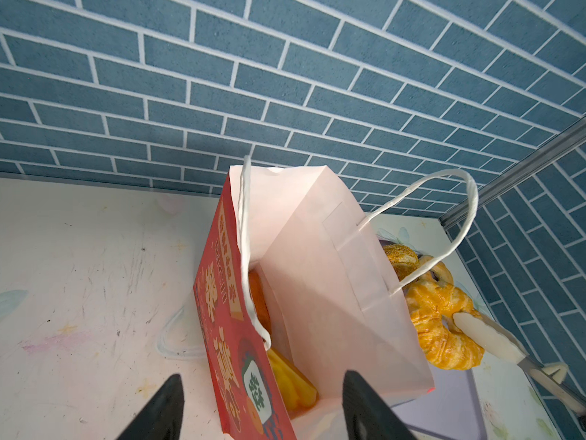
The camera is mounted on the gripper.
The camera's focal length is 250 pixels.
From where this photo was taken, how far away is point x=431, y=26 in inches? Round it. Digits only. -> 16
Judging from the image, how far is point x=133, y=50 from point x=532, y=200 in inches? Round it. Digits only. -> 37
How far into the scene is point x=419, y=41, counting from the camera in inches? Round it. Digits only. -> 16
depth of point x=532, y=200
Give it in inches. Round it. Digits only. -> 29
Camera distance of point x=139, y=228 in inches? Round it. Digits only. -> 17
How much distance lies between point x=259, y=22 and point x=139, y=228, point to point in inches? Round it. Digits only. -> 14
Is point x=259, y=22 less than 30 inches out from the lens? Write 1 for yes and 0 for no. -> 1
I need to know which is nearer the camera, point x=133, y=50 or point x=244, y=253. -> point x=244, y=253
